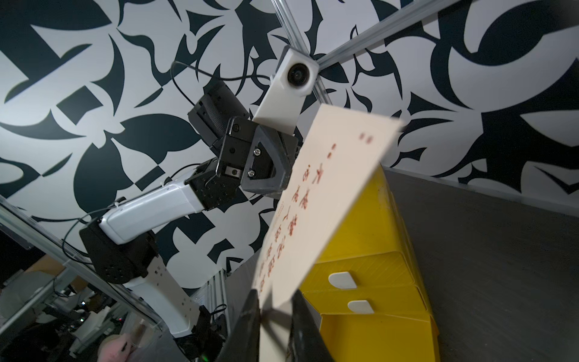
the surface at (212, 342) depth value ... 0.53 m
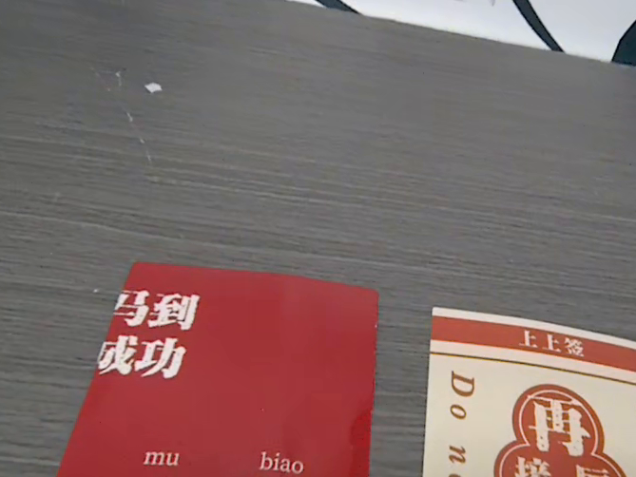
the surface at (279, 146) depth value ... 0.33 m
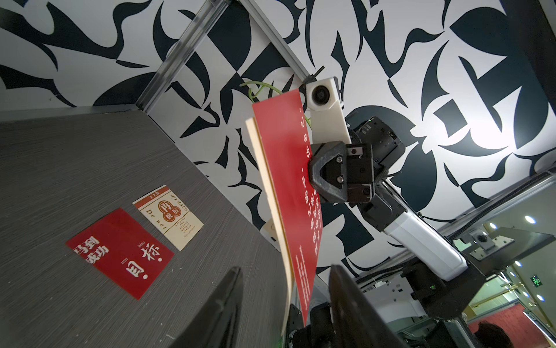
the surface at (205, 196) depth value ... 0.62 m
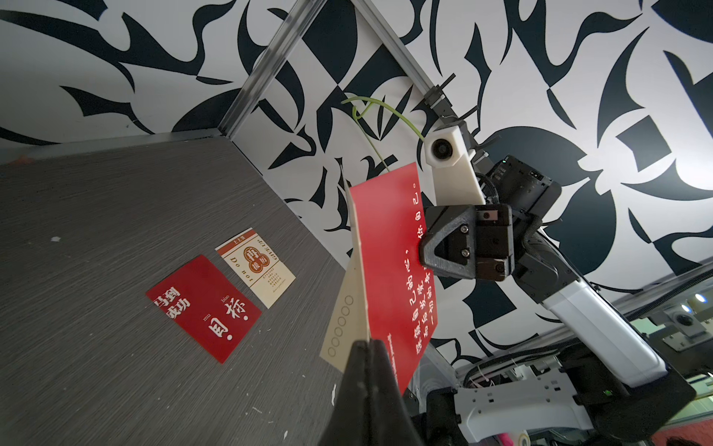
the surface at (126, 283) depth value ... 0.33 m
